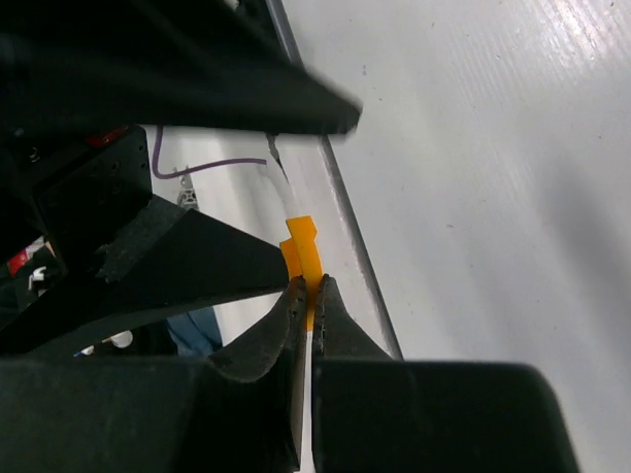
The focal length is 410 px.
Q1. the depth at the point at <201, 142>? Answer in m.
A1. 0.813 m

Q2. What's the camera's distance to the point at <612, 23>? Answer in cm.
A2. 19.5 cm

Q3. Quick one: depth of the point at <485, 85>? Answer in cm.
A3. 26.1 cm

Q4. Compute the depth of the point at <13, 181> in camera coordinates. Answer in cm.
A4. 12.6 cm

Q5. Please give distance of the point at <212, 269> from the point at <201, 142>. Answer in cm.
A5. 70.3 cm

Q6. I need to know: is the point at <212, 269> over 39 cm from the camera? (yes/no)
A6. No

